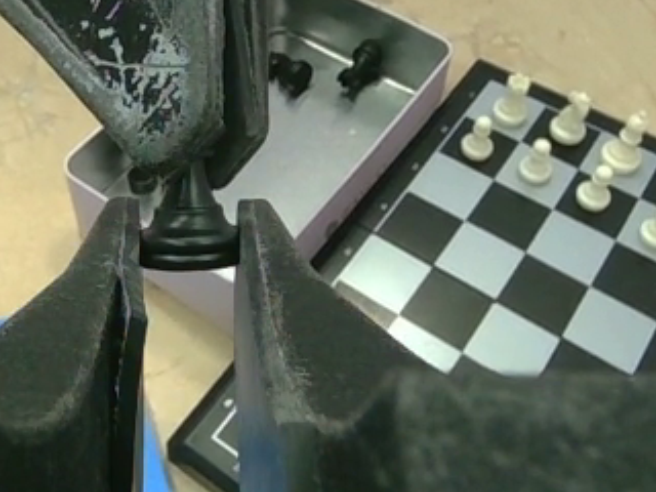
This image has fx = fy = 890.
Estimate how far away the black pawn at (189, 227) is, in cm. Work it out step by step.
Real size ≈ 1.4 cm
Edges: (189, 169), (189, 269)
Apparent size = 269 − 169 = 100 px
Distance = focal length × real size ÷ apparent size = 890 × 1.4 ÷ 100 = 12.5 cm
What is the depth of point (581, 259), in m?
0.42
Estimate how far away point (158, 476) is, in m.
0.36
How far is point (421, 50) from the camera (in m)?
0.49
